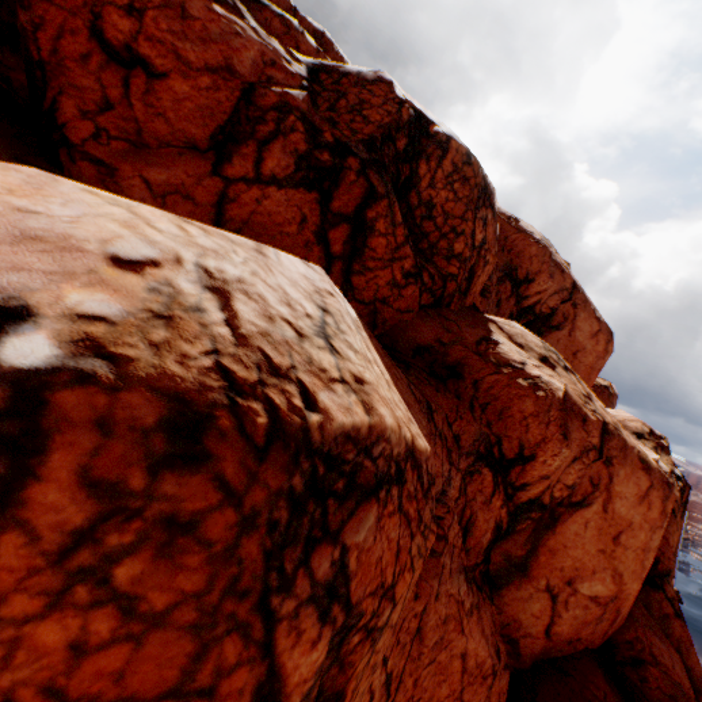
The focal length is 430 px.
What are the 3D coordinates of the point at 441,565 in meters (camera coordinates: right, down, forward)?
(2.28, 5.41, 10.48)

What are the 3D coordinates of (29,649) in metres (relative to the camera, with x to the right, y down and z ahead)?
(-2.37, 2.21, 3.18)

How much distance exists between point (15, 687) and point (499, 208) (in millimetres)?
30470

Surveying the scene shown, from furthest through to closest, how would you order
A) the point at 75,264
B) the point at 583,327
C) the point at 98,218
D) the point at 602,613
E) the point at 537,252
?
the point at 583,327
the point at 537,252
the point at 602,613
the point at 98,218
the point at 75,264

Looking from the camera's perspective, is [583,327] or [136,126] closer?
[136,126]

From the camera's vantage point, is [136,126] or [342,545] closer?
[342,545]

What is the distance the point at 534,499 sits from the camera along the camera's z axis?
14.5 m

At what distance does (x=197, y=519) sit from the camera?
359 centimetres

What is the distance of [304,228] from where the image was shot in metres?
12.9

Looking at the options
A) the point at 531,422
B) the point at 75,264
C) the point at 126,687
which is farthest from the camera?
the point at 531,422

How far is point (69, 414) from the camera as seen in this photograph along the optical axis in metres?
3.25

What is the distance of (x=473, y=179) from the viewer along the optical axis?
16.2m

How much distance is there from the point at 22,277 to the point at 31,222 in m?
0.97

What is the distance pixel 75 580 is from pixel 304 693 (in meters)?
2.64

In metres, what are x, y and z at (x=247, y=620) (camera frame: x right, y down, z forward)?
(-0.93, 2.44, 3.83)

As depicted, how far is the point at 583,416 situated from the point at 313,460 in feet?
48.8

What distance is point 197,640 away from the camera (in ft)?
11.6

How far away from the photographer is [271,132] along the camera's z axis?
40.5ft

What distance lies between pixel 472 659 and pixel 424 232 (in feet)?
43.9

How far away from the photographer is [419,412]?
30.0 feet

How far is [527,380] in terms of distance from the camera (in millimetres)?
14734

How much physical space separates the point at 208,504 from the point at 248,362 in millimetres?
1466
